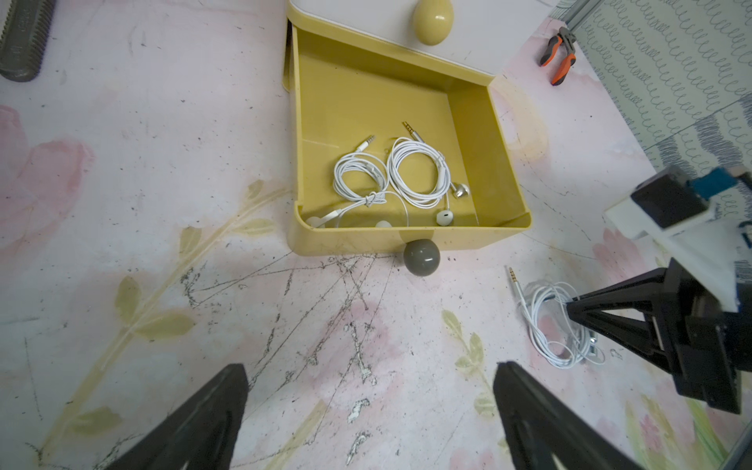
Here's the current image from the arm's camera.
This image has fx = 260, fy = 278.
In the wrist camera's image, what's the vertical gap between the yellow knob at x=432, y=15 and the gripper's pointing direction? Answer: Up: 0.129 meters
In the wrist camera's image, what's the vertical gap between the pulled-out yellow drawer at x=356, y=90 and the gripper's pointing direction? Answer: Up: 0.084 meters
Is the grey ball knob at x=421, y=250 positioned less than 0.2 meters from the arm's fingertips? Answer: Yes
